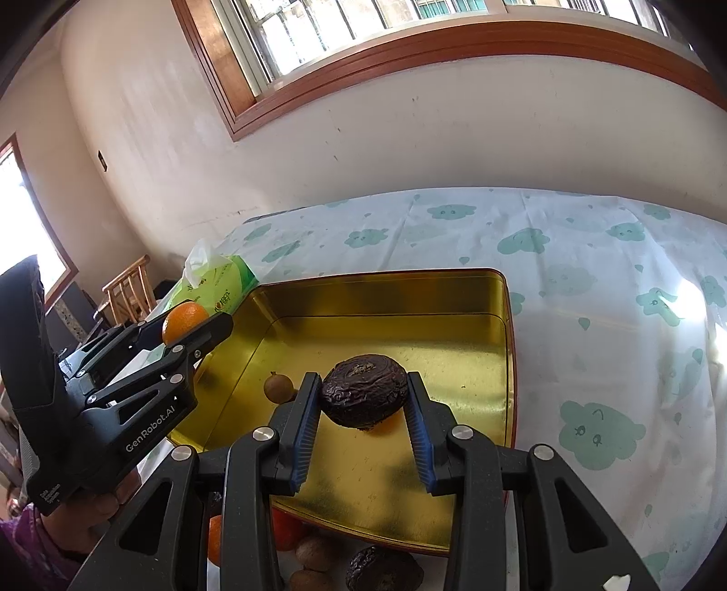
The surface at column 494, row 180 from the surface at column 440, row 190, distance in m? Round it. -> ~0.15 metres.
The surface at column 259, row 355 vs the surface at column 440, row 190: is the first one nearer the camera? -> Yes.
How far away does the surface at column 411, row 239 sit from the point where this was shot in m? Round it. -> ~0.33 metres.
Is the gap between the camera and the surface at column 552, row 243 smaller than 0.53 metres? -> Yes.
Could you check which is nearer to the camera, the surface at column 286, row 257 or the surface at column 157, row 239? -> The surface at column 286, row 257.
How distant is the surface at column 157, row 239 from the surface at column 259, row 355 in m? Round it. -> ~2.10 metres.
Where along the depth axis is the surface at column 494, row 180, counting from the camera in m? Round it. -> ~0.46 metres.
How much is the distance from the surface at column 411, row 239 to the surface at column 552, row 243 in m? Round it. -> ~0.17 metres.
